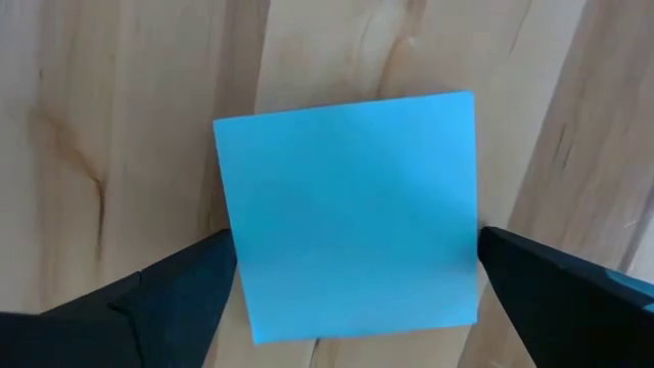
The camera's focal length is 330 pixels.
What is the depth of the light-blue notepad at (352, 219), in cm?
9.7
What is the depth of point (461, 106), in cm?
9.2
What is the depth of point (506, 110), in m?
0.098
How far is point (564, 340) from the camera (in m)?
0.074
